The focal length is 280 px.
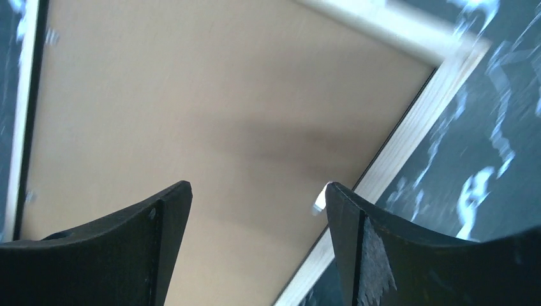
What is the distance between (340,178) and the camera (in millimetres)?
196

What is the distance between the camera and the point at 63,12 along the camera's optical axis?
254mm

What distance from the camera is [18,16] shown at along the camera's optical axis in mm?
277

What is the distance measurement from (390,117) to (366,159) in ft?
0.10

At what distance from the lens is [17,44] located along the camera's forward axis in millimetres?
287

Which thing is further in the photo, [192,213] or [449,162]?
[192,213]

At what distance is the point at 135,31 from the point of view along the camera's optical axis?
0.756 ft

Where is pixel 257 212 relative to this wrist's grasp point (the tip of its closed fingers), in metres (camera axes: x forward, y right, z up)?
(0.070, -0.003, -0.027)

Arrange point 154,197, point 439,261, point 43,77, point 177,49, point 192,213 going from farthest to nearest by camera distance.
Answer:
point 43,77, point 192,213, point 177,49, point 154,197, point 439,261

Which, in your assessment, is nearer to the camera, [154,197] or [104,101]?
[154,197]

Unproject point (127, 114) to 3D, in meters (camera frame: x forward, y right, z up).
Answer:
(0.247, -0.128, 0.037)

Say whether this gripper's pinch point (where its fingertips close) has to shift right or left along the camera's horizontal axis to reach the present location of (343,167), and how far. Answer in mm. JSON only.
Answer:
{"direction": "right", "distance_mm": 59}

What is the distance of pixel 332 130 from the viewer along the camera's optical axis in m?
0.19

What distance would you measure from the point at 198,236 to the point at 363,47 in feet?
0.66

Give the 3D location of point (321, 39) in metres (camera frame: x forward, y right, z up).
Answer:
(0.184, 0.034, 0.077)

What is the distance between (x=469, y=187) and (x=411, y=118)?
0.06 m

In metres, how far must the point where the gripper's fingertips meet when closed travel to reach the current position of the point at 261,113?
0.08

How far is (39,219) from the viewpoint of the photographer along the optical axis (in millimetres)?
333

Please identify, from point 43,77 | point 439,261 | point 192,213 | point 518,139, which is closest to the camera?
point 439,261

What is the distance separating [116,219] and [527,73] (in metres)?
0.21

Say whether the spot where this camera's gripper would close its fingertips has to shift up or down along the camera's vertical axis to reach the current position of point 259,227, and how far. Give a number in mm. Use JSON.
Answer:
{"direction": "down", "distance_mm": 40}

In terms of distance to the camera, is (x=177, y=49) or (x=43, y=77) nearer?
(x=177, y=49)

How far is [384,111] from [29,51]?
13.58 inches

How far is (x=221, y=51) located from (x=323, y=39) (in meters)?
0.08

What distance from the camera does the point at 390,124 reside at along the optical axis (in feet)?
0.59

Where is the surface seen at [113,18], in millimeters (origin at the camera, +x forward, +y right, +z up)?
(236, -136, 119)

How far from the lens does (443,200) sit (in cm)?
18.0
